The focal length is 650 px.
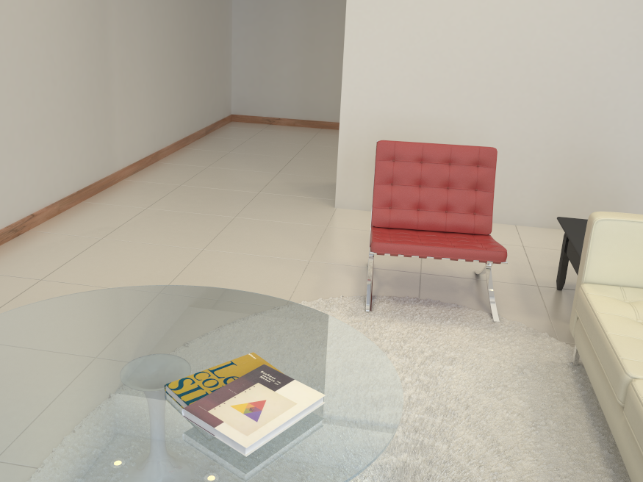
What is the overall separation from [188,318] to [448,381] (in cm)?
118

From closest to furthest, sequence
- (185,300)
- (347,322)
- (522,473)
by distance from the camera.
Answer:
(522,473) < (185,300) < (347,322)

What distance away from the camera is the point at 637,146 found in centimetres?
467

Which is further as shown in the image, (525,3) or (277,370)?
(525,3)

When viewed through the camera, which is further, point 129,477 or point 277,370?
point 277,370

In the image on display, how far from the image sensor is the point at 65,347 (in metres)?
2.21

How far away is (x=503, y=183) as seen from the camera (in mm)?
4919

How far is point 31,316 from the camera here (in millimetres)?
2411

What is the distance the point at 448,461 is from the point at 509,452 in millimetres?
245

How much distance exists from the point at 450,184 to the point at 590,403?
57.1 inches

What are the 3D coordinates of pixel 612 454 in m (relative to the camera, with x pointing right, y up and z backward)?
(1.07, -0.79, -2.45)

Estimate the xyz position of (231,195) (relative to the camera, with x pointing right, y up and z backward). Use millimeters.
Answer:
(-745, 377, -5393)

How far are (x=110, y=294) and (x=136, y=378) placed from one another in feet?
2.13

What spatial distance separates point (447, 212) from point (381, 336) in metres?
0.94

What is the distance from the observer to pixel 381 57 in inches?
187

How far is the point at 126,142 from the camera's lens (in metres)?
5.69

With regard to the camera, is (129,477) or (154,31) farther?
(154,31)

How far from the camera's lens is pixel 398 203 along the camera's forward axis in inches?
148

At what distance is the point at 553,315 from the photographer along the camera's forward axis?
356 centimetres

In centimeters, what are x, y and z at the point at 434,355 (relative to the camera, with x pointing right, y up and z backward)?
(53, -53, -308)

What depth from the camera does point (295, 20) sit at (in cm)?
810

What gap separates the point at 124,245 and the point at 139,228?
0.33m

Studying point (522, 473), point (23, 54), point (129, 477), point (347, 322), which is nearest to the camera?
point (129, 477)
